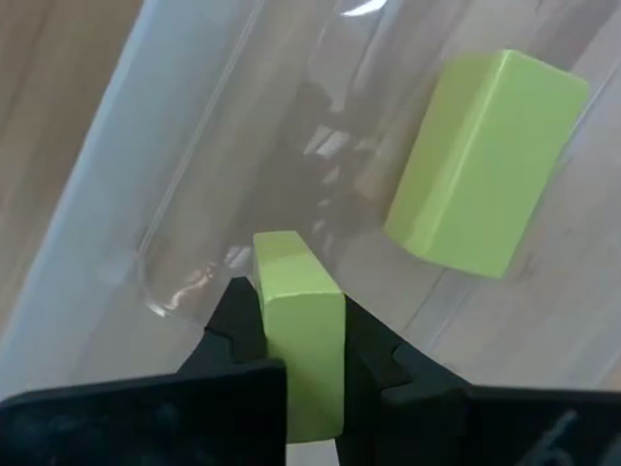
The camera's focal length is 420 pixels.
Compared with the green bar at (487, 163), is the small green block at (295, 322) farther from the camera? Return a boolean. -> False
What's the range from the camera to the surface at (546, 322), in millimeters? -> Around 188 mm.
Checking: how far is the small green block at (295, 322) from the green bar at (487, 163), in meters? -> Around 0.078 m.
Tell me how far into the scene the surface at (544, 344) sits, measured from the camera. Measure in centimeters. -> Around 19.1 cm.
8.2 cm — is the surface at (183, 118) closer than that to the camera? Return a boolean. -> False
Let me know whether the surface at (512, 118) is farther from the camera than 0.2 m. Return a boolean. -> False
